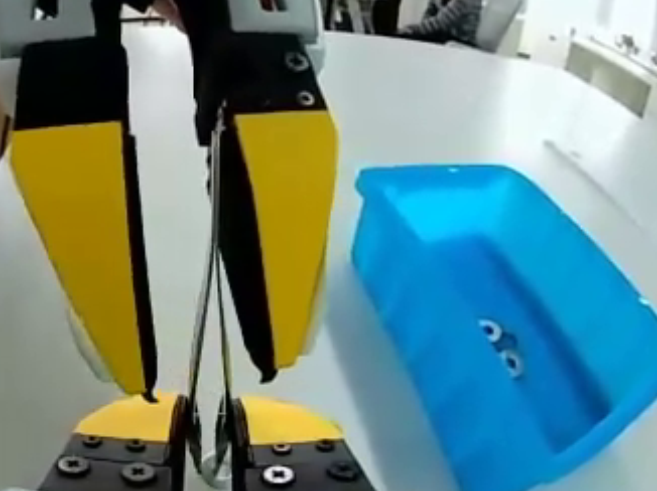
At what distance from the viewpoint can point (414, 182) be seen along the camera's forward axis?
0.739ft

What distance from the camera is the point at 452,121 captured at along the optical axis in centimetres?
44.9

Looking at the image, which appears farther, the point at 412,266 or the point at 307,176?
the point at 412,266

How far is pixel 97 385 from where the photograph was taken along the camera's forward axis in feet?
0.479

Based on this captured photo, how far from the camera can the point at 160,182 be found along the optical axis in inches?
10.37

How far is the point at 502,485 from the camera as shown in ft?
0.403

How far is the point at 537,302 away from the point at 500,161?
19.7 centimetres

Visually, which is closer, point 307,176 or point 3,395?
point 307,176

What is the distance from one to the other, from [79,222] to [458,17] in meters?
2.245

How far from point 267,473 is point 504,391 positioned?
0.286 ft

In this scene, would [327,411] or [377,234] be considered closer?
[327,411]

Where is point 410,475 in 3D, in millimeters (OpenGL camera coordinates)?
(37, -89, -148)

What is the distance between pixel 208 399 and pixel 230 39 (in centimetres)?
13.2

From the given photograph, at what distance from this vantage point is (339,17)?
2.162 meters

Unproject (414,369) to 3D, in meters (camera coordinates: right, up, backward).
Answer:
(0.040, -0.054, -0.181)

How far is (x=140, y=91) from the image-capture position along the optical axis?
0.382 metres

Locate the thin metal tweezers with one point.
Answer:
(214, 234)

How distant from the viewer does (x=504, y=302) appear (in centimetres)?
23.2
